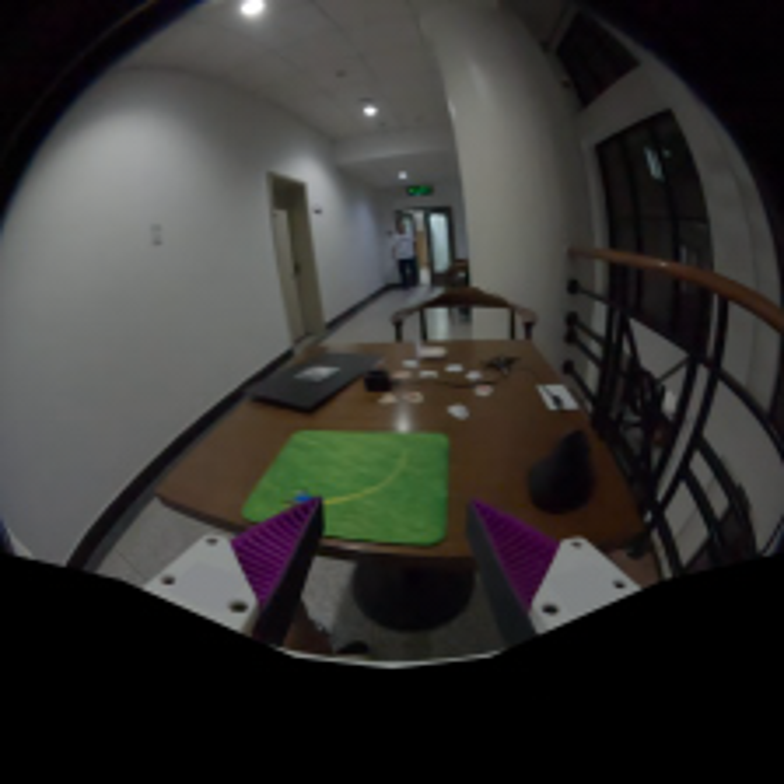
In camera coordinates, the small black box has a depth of 625 mm.
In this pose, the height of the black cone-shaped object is 67 mm.
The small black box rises 31 mm from the work surface.
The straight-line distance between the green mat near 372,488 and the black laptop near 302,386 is 356 mm.
